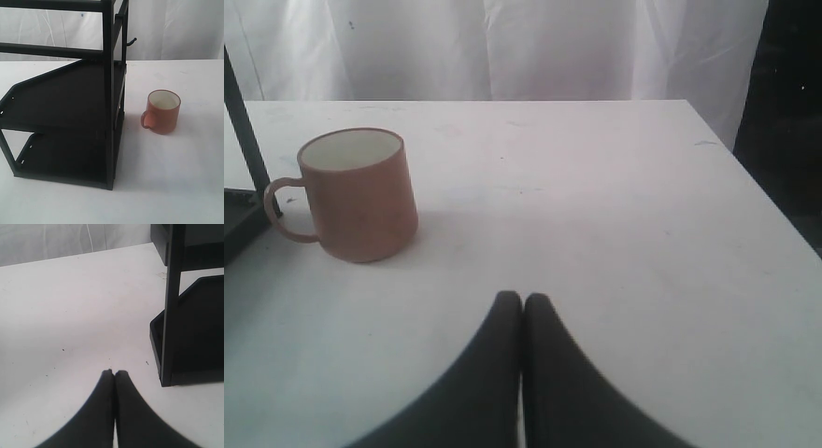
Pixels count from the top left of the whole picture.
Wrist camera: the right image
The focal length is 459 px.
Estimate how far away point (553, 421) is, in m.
0.065
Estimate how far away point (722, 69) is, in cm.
78.8
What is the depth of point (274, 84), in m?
0.801
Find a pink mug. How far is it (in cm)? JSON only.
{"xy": [355, 194], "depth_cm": 35.2}
